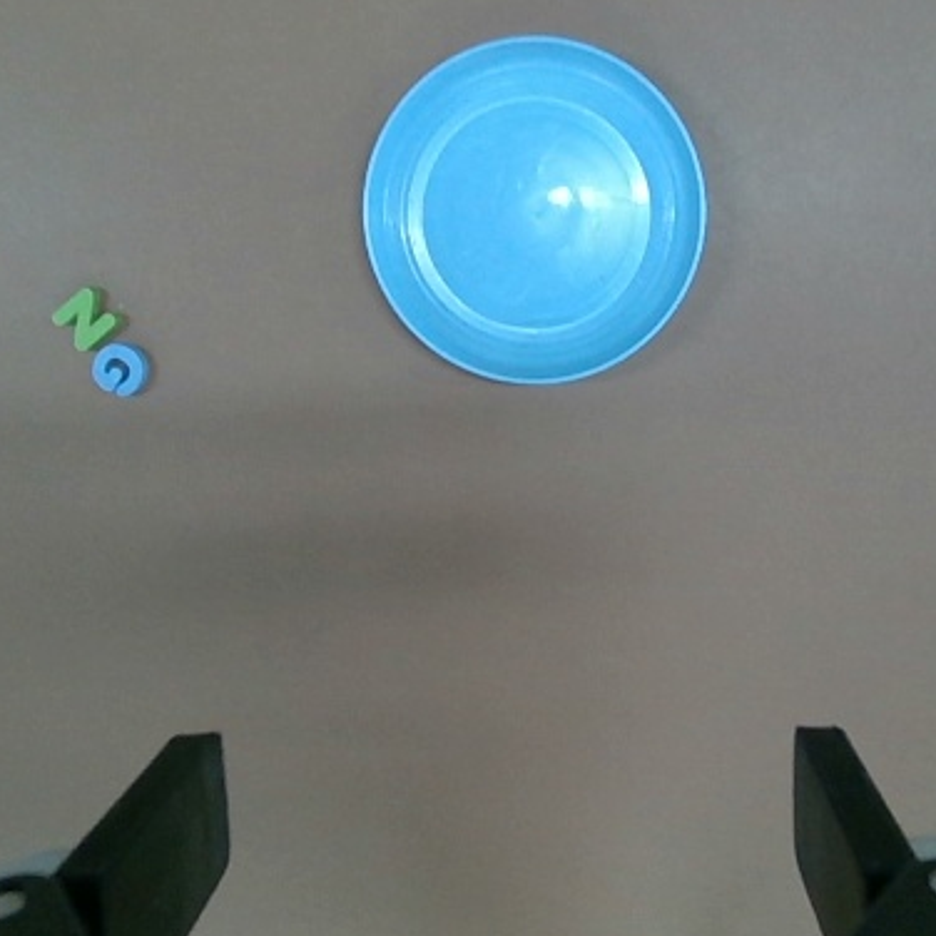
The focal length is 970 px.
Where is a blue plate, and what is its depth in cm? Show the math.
Position in the image: (536, 185)
Edge pixels: (535, 38), (535, 382)
Size in the image = 382 - 38 = 344 px
Physical size ≈ 19.8 cm
Depth = focal length · physical size / size in the image = 970 · 19.8 / 344 = 55.8 cm
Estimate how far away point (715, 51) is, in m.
0.565
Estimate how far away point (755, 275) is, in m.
0.581
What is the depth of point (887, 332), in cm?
58.3
